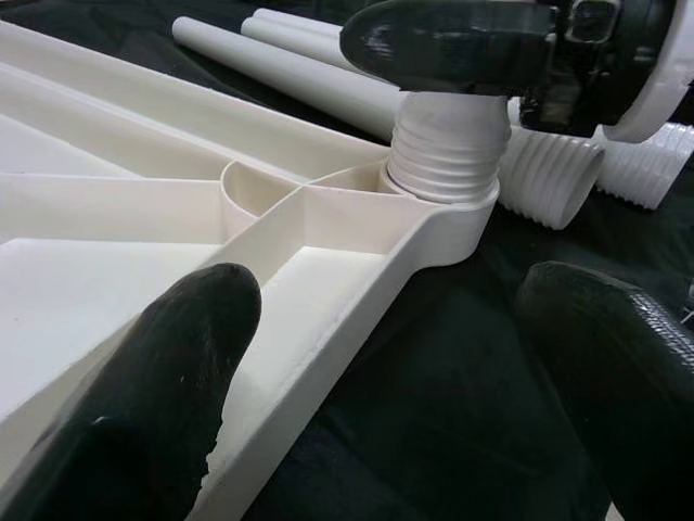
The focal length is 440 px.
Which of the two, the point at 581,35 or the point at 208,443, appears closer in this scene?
the point at 208,443

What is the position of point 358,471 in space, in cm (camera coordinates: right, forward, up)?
(0.2, 12.8, -6.1)

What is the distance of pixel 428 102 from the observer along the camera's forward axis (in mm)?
153

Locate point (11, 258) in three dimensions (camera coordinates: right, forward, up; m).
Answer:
(-0.130, 0.167, 0.001)

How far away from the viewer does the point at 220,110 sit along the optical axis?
0.217 m

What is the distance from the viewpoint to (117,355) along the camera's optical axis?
6.1cm

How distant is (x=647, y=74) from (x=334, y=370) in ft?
0.419

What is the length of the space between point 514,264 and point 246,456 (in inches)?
5.97

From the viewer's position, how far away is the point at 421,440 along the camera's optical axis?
13.9 cm

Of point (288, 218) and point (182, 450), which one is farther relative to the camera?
point (288, 218)

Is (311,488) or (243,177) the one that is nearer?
(311,488)

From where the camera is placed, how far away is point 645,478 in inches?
2.56

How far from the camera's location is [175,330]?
6.8 cm

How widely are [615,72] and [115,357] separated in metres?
0.148

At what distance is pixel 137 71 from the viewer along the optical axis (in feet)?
0.743

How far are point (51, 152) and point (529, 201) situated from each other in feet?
0.819

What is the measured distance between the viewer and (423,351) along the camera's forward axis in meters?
0.168

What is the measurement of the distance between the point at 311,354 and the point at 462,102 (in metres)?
0.096

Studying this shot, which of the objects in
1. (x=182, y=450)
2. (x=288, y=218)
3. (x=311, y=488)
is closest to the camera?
(x=182, y=450)

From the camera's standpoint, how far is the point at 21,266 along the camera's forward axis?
165 mm

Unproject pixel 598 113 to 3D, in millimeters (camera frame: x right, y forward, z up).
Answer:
(81, 143, 48)

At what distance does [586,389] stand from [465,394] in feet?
0.264

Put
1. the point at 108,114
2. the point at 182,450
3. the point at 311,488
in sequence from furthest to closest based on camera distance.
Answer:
the point at 108,114 → the point at 311,488 → the point at 182,450
